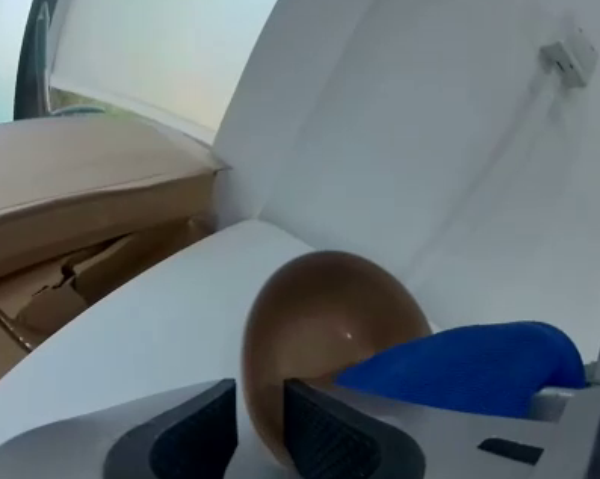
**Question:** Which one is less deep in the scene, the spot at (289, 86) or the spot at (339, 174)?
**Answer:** the spot at (289, 86)

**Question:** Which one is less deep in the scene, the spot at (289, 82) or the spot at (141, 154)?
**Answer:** the spot at (141, 154)

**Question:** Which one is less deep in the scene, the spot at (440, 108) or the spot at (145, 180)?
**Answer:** the spot at (145, 180)

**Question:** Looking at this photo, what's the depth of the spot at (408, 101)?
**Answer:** 26.2 centimetres

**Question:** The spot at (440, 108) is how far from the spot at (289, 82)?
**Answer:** 18.9 centimetres

